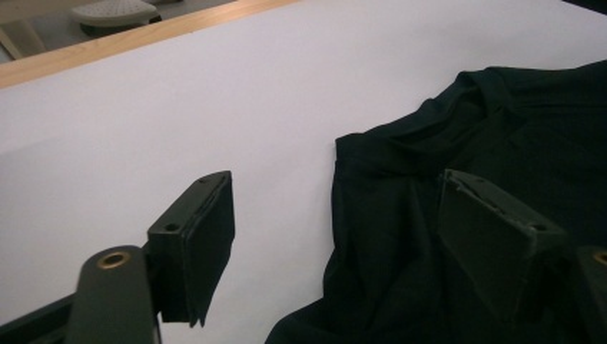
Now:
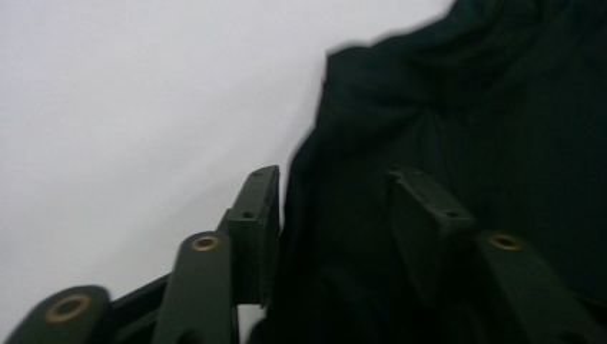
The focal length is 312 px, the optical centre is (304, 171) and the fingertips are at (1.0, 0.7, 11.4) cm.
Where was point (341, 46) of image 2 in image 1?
[344, 134]
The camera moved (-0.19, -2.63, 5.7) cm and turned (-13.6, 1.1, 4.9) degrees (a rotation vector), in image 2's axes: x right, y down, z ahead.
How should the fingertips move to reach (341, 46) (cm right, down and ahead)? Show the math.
Match in image 1: (344, 134)
Lens distortion: small, but the point shifts too little to triangulate reliably
Depth by eye ≈ 16.5 cm
Right of the camera = (x − centre x) × depth ÷ focal length = (341 − 304) × 16.5 ÷ 312 = 2.0 cm
Down from the camera = (y − centre y) × depth ÷ focal length = (46 − 171) × 16.5 ÷ 312 = -6.6 cm
From the fingertips = (right, down, depth) − fingertips = (2.0, -6.6, 16.5) − (1.0, 0.7, 11.4) = (1.0, -7.3, 5.1) cm
Between the fingers? no
